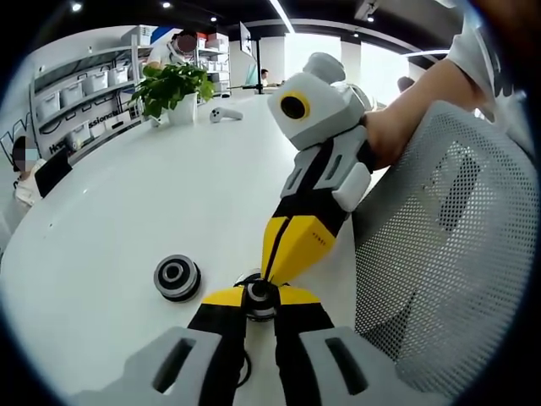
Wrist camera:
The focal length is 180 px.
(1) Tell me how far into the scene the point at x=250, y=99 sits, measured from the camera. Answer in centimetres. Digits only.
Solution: 117.2
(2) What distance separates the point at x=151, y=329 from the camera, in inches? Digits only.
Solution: 4.0
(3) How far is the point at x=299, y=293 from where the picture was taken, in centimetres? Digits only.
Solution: 9.5
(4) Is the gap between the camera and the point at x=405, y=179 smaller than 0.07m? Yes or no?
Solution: No
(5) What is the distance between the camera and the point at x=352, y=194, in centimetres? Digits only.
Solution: 10.6
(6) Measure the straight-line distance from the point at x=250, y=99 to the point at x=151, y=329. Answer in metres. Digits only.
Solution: 1.403
